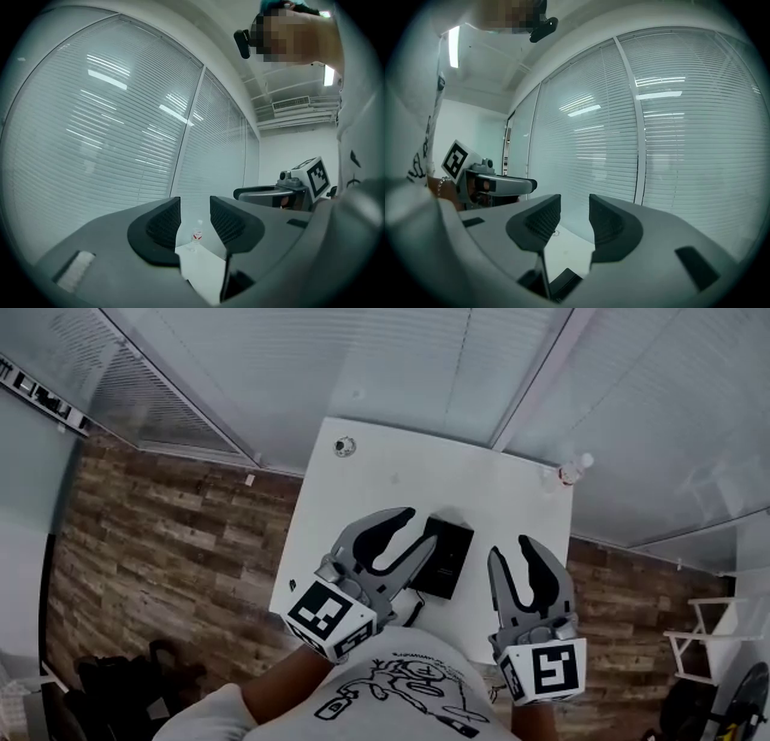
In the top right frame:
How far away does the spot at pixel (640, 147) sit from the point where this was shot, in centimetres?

36.1 centimetres

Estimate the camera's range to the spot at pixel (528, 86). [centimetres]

147.6 centimetres

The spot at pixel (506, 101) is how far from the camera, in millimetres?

2319 millimetres

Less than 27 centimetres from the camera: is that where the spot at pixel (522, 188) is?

yes

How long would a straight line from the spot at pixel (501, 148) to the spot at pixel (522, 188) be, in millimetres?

3016 millimetres

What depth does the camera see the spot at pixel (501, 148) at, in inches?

87.6 inches

